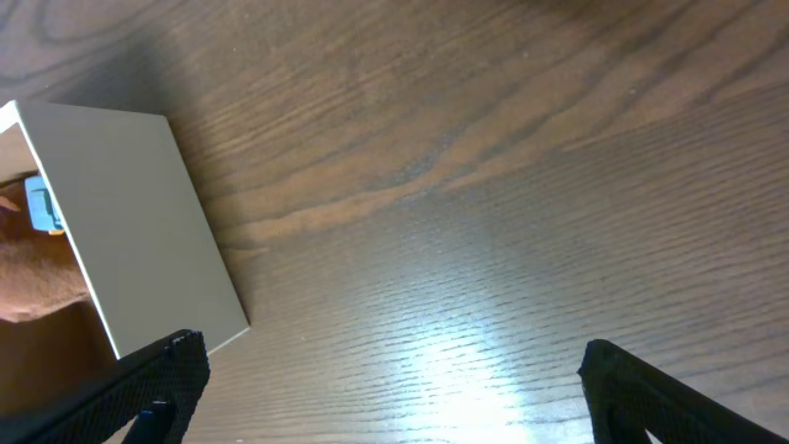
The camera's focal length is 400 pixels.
side offset from the jaws to the brown plush toy	left by 0.270 m
the brown plush toy approach-axis distance ahead of gripper	0.185 m
